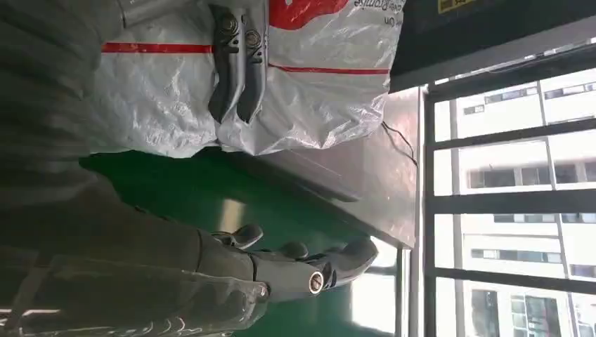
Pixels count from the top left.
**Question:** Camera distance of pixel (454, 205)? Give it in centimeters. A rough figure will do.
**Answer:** Approximately 266 centimeters.

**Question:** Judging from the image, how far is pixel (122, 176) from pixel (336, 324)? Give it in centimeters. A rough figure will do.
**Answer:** Approximately 37 centimeters.

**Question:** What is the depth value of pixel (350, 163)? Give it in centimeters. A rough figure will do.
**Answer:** Approximately 42 centimeters.

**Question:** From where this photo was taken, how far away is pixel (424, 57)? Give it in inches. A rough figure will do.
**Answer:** Approximately 14 inches.

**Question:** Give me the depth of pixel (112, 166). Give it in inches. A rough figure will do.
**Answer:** Approximately 9 inches.

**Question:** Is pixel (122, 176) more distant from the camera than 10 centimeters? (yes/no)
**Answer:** Yes.

